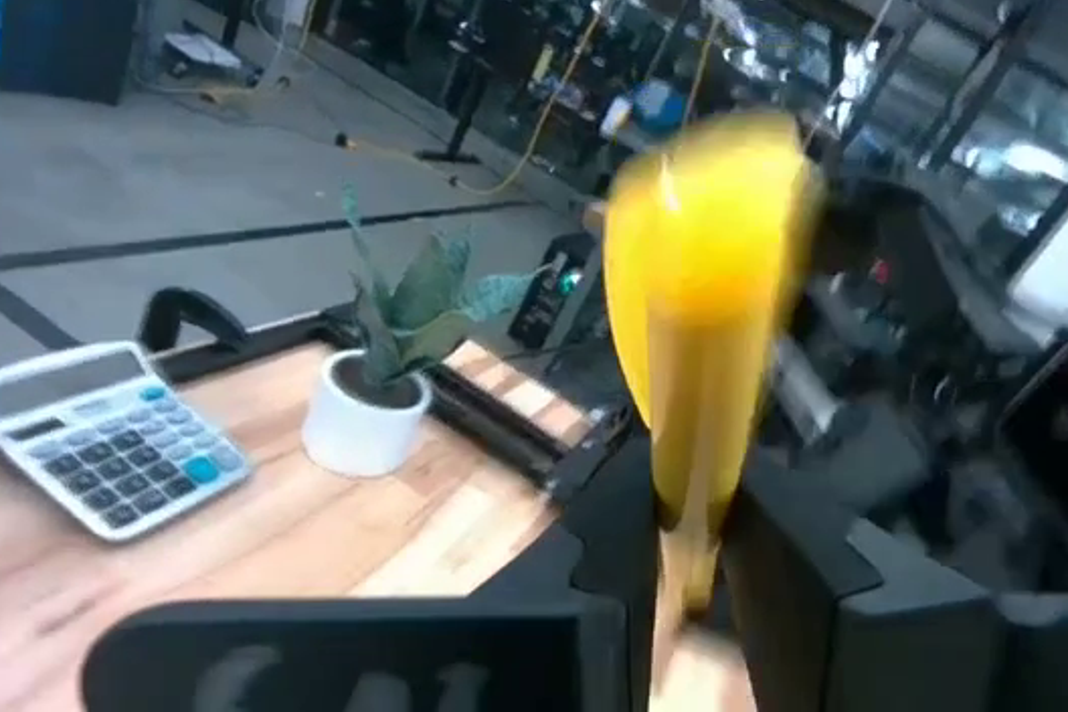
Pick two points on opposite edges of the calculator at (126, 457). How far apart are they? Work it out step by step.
Actual size ~ 15.5 cm
Edge pixels: (29, 358), (181, 514)
Size in the image = sqrt((181 - 29)**2 + (514 - 358)**2) = 218 px
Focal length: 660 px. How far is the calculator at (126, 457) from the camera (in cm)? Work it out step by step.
Distance from the camera = focal length * actual size / size in the image = 660 * 15.5 / 218 = 46.9 cm
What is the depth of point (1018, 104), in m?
3.74
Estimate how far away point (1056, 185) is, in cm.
372.5
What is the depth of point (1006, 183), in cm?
378.8
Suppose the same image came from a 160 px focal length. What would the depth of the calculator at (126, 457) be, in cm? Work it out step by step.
Distance from the camera = focal length * actual size / size in the image = 160 * 15.5 / 218 = 11.4 cm
